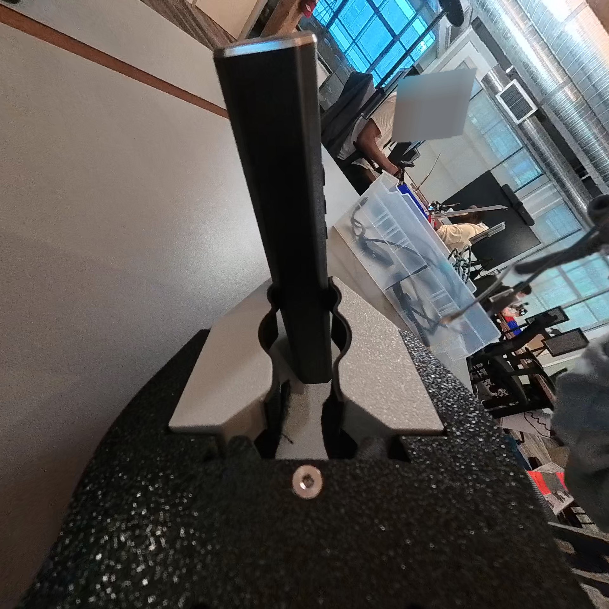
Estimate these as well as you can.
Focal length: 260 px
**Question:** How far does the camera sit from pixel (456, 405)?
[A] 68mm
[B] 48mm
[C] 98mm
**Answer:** [A] 68mm

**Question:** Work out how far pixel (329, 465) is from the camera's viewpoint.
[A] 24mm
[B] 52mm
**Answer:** [B] 52mm

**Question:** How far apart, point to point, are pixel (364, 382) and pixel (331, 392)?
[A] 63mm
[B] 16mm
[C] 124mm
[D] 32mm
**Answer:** [C] 124mm

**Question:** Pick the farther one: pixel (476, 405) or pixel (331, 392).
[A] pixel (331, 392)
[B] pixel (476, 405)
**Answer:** [A] pixel (331, 392)

